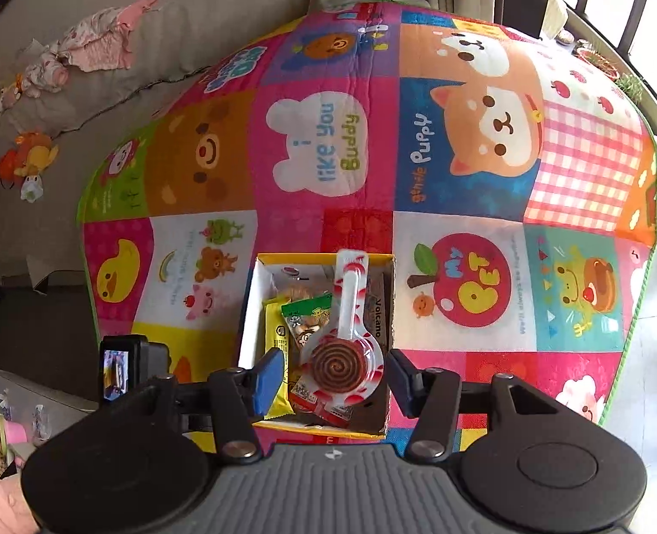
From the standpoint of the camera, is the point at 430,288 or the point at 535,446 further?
the point at 430,288

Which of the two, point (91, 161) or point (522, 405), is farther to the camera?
point (91, 161)

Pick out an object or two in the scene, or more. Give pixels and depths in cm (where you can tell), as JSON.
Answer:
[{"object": "box", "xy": [248, 317]}, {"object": "colourful patchwork play mat", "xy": [479, 171], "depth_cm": 37.7}]

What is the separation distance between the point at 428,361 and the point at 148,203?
0.483 meters

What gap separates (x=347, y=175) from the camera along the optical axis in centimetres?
41.2

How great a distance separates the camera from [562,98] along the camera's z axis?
0.944 feet

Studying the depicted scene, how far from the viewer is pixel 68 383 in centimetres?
95.9

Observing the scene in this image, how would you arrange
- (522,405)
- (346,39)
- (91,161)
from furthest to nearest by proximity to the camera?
1. (91,161)
2. (346,39)
3. (522,405)

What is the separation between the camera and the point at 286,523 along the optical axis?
3.7 cm

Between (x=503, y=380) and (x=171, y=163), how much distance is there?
48.7cm

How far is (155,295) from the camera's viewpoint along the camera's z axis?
45.8 cm

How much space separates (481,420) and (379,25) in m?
0.553

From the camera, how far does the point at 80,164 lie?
82.0cm

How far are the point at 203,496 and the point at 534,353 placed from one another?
42.3 centimetres

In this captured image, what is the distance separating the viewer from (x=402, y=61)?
0.334 m

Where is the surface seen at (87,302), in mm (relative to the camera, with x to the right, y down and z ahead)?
(-1027, 137, 1080)

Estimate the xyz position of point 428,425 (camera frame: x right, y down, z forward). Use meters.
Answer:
(0.022, 0.035, 0.064)

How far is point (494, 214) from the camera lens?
427mm
